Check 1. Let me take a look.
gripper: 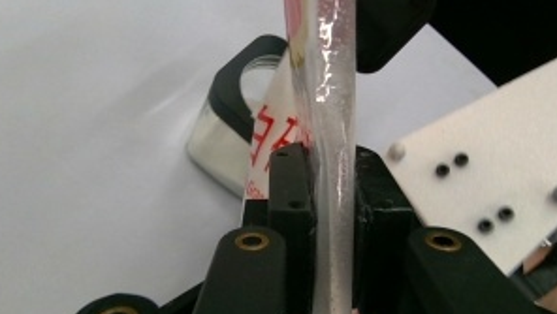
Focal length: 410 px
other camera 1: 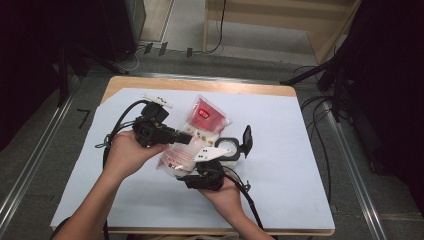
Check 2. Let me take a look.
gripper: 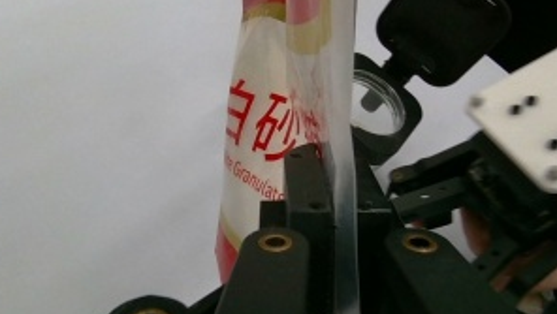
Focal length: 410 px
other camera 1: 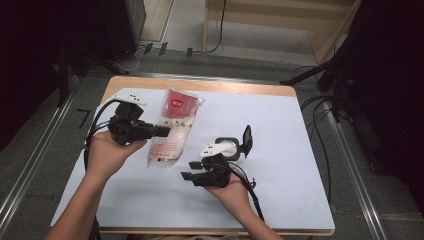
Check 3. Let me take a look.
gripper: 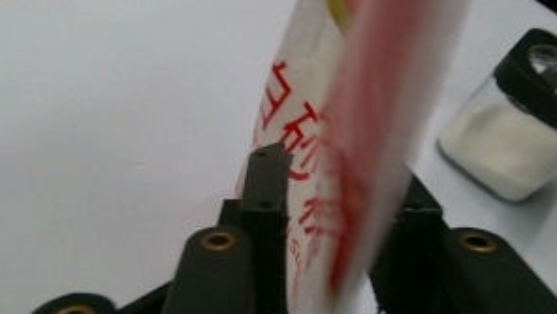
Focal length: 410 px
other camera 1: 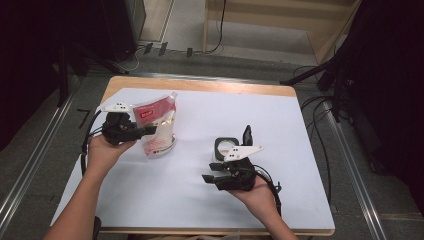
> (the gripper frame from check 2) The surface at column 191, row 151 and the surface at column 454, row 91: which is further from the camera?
The surface at column 454, row 91.
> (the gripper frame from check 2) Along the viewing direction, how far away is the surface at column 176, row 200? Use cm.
28.9 cm.
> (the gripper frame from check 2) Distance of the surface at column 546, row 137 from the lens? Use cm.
16.4 cm.
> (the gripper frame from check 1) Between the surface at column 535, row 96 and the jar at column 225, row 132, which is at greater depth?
The jar at column 225, row 132.
